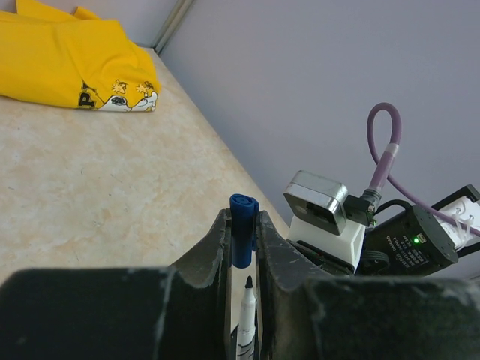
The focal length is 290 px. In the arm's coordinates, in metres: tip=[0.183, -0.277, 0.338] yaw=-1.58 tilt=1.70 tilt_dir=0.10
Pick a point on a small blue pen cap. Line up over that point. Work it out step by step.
Small blue pen cap: at (244, 206)
Where the gripper would land: (245, 218)
Gap right in the picture ≈ -0.009 m
Gap up in the picture ≈ -0.005 m (measured in the arm's xy plane; from this camera angle, the point appears above the landing spot)
Picture right, in the arm's axes = (cos(yaw), sin(yaw)) = (cos(-1.58), sin(-1.58)) = (-0.009, -1.000)
Picture up, in the arm's axes = (-sin(yaw), cos(yaw)) = (1.000, -0.009)
Move = gap right * picture right + gap up * picture up = -0.009 * (-0.009, -1.000) + (-0.005) * (1.000, -0.009) = (-0.005, 0.009) m
Goal = tip + move = (0.183, -0.277) + (-0.005, 0.009) = (0.178, -0.268) m
Distance to move = sqrt((-0.005)^2 + 0.009^2) = 0.010 m
Lined up before the move (within 0.02 m)? 0.010 < 0.02, so yes
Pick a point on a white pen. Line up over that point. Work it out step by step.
White pen: at (245, 330)
Where the gripper would land: (245, 218)
Gap right in the picture ≈ 0.034 m
Gap up in the picture ≈ -0.033 m
Picture right, in the arm's axes = (cos(yaw), sin(yaw)) = (cos(-1.58), sin(-1.58)) = (-0.009, -1.000)
Picture up, in the arm's axes = (-sin(yaw), cos(yaw)) = (1.000, -0.009)
Move = gap right * picture right + gap up * picture up = 0.034 * (-0.009, -1.000) + (-0.033) * (1.000, -0.009) = (-0.033, -0.034) m
Goal = tip + move = (0.183, -0.277) + (-0.033, -0.034) = (0.150, -0.311) m
Distance to move = sqrt((-0.033)^2 + (-0.034)^2) = 0.047 m
Lined up before the move (within 0.02 m)? 0.047 >= 0.02, so no
